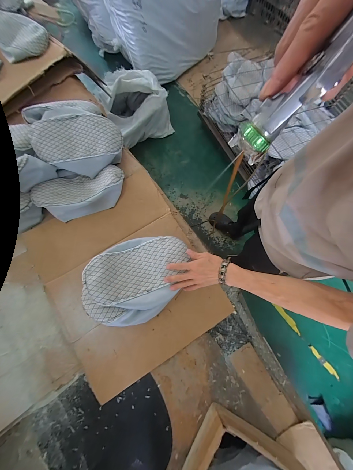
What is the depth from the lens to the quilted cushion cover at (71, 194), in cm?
66.1
